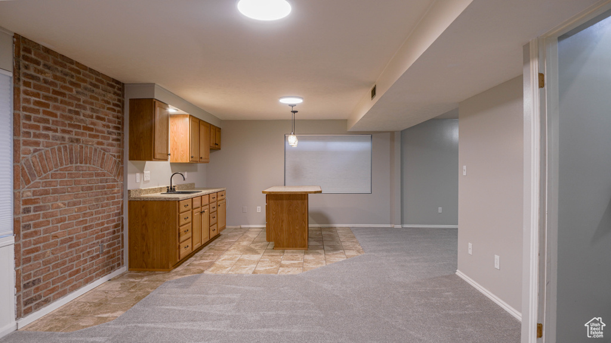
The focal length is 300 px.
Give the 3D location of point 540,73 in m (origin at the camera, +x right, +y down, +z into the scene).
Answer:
(1.32, -0.55, 1.67)

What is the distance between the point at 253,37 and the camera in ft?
7.55

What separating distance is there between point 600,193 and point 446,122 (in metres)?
4.77

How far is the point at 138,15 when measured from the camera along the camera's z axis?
6.51ft

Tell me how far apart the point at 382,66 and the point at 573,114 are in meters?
1.65

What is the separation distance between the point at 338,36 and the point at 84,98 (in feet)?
8.52

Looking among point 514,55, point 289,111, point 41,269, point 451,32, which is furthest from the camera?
point 289,111

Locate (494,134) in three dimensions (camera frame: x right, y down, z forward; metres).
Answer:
(1.75, -0.34, 2.76)

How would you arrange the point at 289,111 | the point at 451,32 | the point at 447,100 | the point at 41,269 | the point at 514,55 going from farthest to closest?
the point at 289,111 → the point at 447,100 → the point at 41,269 → the point at 514,55 → the point at 451,32

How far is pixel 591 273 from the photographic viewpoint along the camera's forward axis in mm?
1703

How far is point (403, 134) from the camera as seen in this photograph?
6262 mm

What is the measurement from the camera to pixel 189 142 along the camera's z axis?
4.61 m

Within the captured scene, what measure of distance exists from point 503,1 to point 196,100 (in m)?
4.07

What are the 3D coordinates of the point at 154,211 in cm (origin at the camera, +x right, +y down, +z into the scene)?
(-184, 49, 364)

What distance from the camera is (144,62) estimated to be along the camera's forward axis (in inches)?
113

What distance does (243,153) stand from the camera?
6305 millimetres

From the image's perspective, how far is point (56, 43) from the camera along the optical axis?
245cm

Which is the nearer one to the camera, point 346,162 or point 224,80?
point 224,80

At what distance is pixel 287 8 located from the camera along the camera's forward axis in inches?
73.5

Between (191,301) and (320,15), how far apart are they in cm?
265

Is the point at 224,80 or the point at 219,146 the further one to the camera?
the point at 219,146

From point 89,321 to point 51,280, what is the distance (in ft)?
1.87

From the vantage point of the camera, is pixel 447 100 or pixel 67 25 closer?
pixel 67 25
